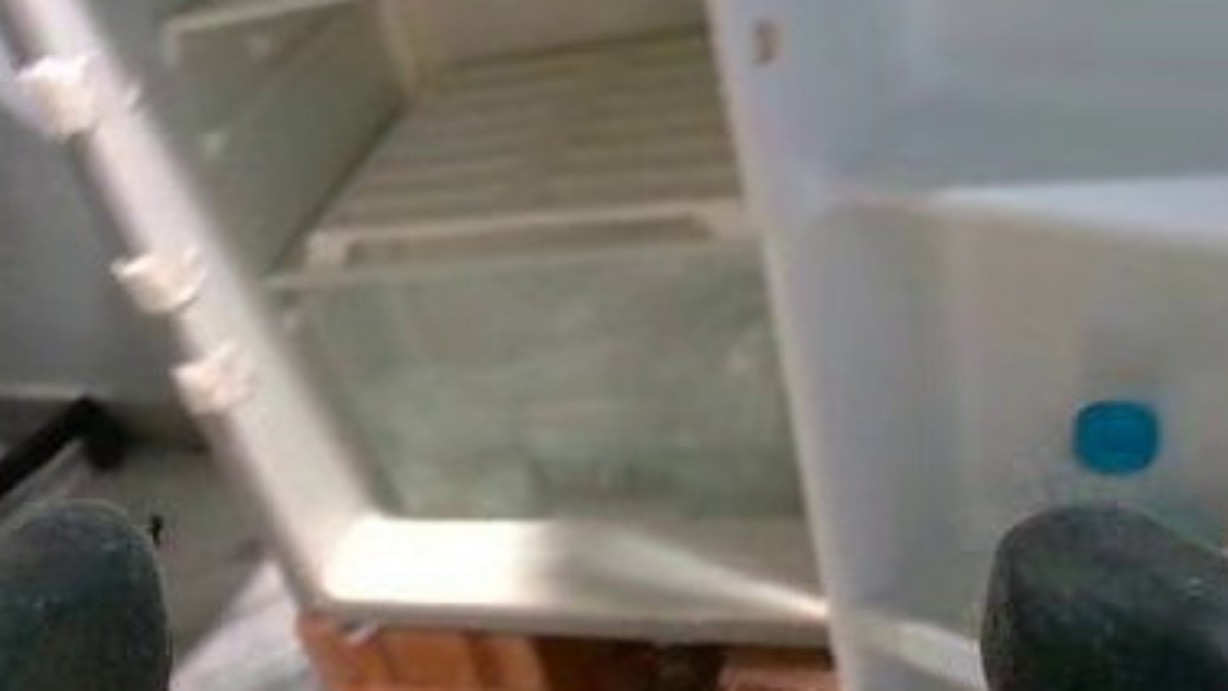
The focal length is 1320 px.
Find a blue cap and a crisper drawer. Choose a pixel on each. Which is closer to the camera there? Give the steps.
Blue cap: at (1118, 435), depth ≈ 50.0 cm
Crisper drawer: at (552, 369), depth ≈ 87.5 cm
Depths: 50.0 < 87.5
Closer to the camera: blue cap
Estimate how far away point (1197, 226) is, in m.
0.39
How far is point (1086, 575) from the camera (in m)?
0.09
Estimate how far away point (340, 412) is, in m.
0.96
